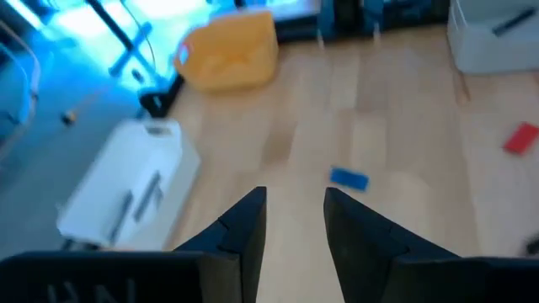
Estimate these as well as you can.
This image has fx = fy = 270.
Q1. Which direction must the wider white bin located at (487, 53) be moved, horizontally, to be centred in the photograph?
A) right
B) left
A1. B

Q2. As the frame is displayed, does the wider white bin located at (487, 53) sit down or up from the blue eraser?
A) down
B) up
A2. B

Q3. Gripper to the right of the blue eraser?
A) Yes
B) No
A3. B

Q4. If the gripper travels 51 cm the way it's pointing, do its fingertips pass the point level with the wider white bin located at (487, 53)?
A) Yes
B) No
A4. A

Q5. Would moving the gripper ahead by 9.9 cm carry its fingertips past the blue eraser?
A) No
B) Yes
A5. A

